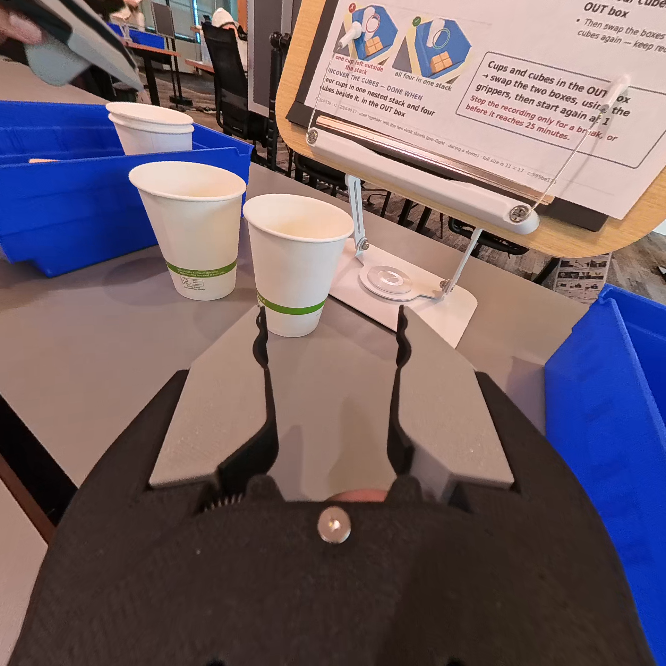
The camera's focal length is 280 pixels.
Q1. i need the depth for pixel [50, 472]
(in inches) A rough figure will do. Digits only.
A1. 6

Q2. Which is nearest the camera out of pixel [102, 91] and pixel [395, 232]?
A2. pixel [395, 232]

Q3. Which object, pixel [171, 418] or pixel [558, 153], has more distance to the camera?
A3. pixel [558, 153]

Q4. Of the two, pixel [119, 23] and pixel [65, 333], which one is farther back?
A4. pixel [119, 23]

